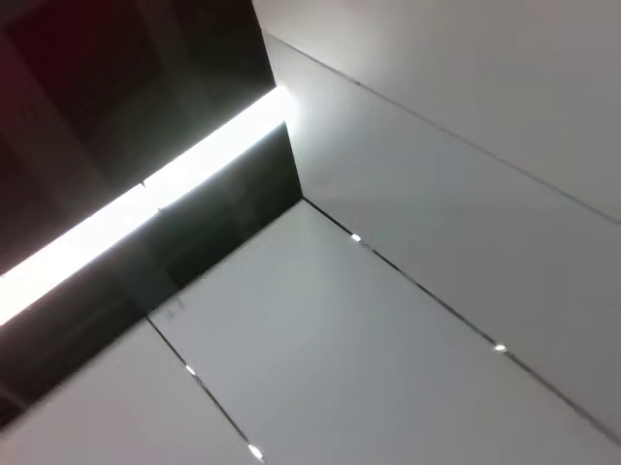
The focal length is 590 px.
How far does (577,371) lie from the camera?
85.8 cm

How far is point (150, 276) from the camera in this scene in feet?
7.09

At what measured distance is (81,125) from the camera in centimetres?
162.7

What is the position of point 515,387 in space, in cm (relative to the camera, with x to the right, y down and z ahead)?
(31.8, 24.6, 95.0)

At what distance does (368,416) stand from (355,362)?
0.310 feet

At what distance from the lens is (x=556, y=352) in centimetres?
87.0

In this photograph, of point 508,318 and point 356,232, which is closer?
point 508,318

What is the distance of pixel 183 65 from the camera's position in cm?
178.4

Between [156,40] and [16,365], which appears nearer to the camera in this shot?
[156,40]

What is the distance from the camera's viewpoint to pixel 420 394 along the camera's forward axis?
3.179ft

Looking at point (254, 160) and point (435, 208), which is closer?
point (435, 208)

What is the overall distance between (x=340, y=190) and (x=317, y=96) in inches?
8.25

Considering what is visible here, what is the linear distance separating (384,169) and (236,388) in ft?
1.51

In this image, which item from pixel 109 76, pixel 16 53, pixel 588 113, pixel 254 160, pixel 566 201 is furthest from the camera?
pixel 254 160

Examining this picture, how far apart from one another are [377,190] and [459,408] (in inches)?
14.86

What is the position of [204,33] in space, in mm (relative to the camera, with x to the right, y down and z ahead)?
(-339, -604, 1778)

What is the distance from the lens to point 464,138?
29.04 inches

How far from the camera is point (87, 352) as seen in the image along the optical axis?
2096mm

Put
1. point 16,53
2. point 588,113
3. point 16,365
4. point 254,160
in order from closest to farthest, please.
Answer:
point 588,113, point 16,53, point 16,365, point 254,160

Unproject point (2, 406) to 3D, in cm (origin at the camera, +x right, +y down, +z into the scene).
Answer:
(-104.1, 57.2, 196.1)

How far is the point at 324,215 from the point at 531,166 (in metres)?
0.59

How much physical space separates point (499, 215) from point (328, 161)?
0.38 meters

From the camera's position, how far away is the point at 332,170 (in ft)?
3.54
